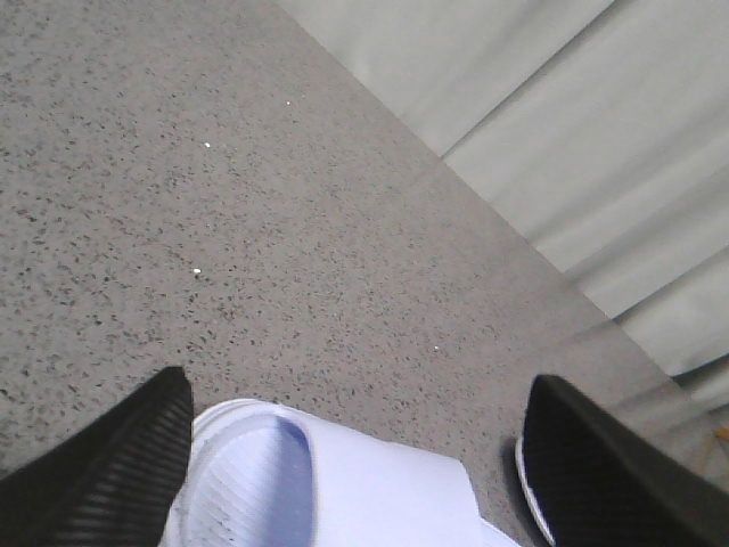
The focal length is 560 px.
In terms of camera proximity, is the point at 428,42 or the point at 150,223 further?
the point at 428,42

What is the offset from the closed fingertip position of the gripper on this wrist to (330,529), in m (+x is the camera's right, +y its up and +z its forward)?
(-0.011, -0.061, 0.075)

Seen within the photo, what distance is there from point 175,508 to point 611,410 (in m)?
0.549

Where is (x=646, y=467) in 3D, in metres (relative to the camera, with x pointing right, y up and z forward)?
(0.040, -0.031, 0.081)

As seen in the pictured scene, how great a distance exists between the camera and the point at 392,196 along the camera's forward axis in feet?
1.646

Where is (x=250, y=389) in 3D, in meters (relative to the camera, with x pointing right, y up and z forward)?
(-0.053, -0.064, 0.260)

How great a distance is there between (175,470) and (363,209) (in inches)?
13.94

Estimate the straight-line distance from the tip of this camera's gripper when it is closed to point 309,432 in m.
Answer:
0.114

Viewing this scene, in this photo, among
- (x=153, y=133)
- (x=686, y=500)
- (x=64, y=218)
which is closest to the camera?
(x=686, y=500)

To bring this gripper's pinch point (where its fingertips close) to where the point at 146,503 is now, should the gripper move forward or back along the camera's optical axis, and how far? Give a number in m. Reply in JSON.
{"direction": "back", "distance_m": 0.026}

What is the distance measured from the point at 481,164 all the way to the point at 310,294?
40.1cm

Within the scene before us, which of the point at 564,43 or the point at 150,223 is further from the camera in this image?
the point at 564,43

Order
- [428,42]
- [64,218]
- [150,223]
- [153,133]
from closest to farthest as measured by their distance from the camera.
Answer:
[64,218]
[150,223]
[153,133]
[428,42]

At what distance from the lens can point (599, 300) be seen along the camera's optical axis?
818 millimetres

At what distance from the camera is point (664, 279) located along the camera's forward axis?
79.6 cm

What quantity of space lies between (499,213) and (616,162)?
5.85 inches

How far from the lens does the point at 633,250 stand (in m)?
0.772

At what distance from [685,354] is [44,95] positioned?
953 mm

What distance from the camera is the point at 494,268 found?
59.2cm

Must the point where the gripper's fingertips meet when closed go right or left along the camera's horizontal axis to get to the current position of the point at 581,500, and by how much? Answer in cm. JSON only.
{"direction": "right", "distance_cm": 3.5}

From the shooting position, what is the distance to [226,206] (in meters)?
0.322

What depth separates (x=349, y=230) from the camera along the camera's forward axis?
16.13 inches

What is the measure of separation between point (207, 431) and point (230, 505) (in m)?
0.027

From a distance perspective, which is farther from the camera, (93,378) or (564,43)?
(564,43)

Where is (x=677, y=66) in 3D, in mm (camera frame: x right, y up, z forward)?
(335, 198, 610)

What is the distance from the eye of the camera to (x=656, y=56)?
23.40 inches

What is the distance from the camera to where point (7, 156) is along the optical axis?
0.235 meters
